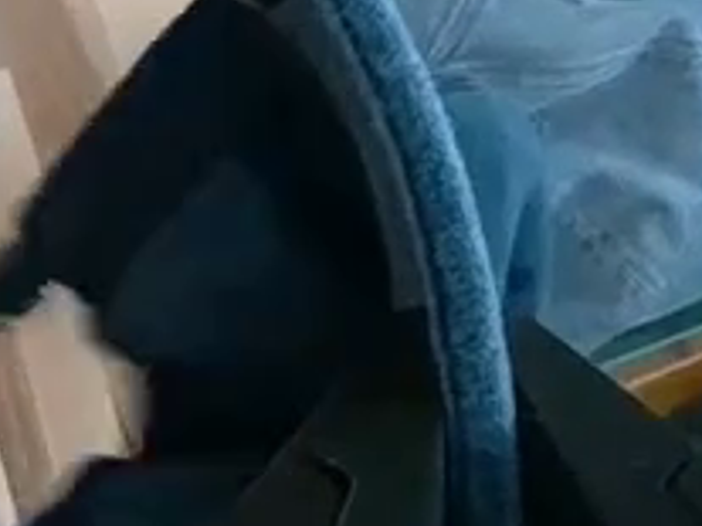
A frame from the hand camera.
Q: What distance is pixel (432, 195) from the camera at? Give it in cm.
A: 9.1 cm.
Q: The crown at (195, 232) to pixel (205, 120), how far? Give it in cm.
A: 1.7 cm.
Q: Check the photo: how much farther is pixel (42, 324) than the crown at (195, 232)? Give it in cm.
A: 27.0 cm.
